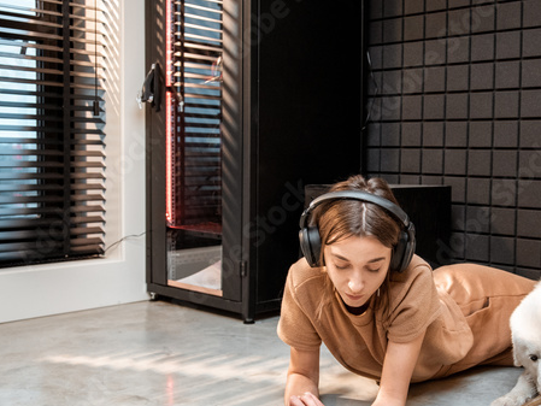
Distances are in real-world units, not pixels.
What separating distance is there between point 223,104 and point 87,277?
42.4 inches

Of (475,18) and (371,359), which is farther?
(475,18)

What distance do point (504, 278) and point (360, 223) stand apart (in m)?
1.06

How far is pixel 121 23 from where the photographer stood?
3.83 meters

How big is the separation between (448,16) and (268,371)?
6.45 feet

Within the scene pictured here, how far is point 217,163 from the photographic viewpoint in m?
3.57

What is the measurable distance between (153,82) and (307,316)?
7.00 ft

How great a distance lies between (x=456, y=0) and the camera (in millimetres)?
3499

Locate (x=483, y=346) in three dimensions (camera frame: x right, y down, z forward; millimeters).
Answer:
(719, 484, 2426)

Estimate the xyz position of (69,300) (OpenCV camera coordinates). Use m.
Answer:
(-0.94, 0.47, 3.63)

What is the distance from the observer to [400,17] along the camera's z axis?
374 cm

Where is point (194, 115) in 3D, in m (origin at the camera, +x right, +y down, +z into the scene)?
(-0.35, -0.42, 3.65)

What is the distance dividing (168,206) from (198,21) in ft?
2.96

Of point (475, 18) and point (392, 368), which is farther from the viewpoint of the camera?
point (475, 18)

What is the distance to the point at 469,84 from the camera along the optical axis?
3439mm

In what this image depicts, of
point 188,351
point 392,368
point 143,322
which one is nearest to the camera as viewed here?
point 392,368

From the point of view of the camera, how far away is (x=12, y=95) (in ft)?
11.8

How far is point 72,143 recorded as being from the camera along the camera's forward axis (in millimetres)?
3750

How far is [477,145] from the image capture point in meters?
3.40

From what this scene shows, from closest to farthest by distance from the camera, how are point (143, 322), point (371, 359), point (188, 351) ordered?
point (371, 359)
point (188, 351)
point (143, 322)

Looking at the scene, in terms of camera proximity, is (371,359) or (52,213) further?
(52,213)

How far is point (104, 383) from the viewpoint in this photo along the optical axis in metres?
2.46

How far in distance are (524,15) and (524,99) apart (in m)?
0.37
